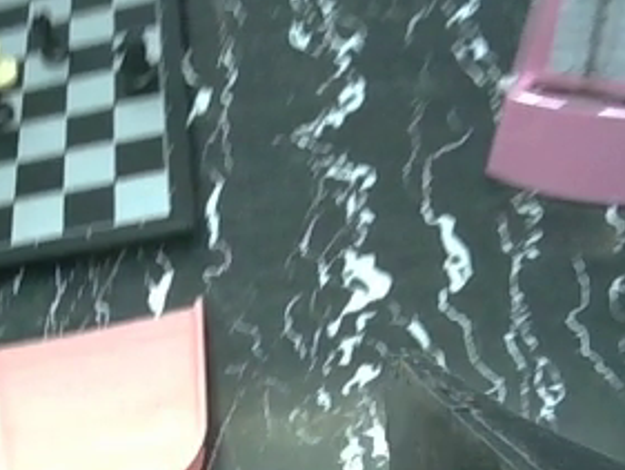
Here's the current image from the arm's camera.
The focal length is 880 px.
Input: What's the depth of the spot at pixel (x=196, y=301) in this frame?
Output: 53.1 centimeters
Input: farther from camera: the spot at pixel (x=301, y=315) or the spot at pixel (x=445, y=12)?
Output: the spot at pixel (x=445, y=12)
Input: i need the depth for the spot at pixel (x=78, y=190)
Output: 56.7 centimeters
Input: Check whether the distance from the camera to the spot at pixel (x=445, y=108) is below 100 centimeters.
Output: yes
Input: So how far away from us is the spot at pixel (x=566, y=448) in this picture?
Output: 10.5 centimeters
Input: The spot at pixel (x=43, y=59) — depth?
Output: 64.8 centimeters
